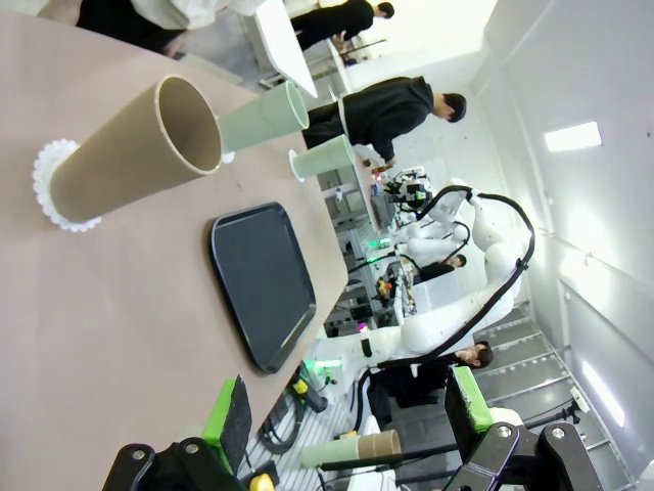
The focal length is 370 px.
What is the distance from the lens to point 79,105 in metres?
0.331

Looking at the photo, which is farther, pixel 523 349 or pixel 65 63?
pixel 523 349

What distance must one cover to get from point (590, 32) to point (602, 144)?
3.021 feet

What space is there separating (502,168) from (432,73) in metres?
1.697

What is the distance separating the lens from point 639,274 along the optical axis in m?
2.208

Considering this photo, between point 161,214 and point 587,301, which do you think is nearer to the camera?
point 161,214

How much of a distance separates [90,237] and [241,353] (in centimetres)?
28.5

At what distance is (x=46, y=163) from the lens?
0.280m

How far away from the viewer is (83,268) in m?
0.305

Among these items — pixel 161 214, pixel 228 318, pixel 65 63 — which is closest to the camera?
pixel 65 63

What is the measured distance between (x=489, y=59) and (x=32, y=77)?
4.809 m

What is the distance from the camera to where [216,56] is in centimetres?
246.3

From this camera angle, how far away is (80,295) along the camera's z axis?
0.962 feet

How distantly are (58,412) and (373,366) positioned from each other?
3.135 feet

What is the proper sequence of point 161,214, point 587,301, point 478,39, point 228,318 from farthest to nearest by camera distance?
point 478,39 > point 587,301 > point 228,318 > point 161,214

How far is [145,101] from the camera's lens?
22.9 centimetres

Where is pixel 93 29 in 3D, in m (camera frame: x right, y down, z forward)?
(-0.462, -0.445, 0.548)

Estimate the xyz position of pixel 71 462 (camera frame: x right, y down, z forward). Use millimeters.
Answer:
(-210, 175, 222)

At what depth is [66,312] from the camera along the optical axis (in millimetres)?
274

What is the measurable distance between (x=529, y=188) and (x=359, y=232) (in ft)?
8.794

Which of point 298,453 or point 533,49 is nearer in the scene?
point 298,453

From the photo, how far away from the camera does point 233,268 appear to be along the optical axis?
0.571 metres

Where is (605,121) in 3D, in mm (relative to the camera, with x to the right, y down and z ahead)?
(2193, -1018, 2191)
